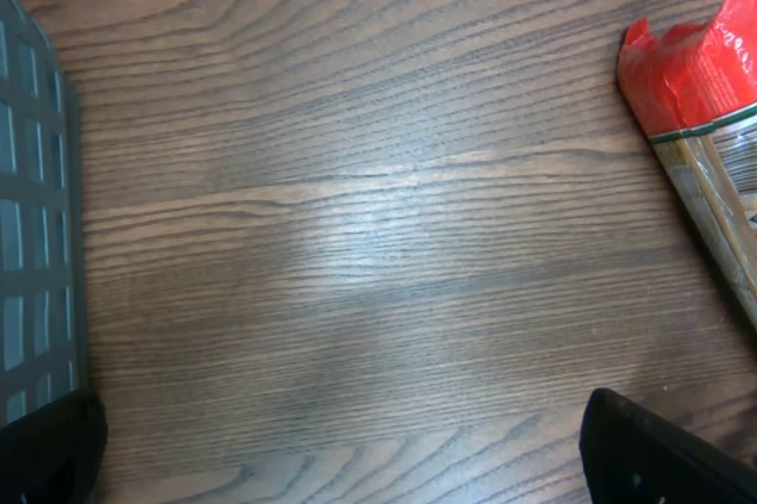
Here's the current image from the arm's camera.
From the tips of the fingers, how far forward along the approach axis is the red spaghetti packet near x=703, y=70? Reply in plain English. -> The red spaghetti packet near x=703, y=70: 17.9 cm.
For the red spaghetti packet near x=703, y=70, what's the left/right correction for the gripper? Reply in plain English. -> That's 18.9 cm to the right.
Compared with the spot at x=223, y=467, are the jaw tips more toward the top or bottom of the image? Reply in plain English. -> The jaw tips are closer to the top edge than the spot at x=223, y=467.
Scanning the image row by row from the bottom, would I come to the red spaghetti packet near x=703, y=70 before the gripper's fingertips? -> No.
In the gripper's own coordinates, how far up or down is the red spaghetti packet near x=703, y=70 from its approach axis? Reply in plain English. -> Target offset 5.5 cm up.
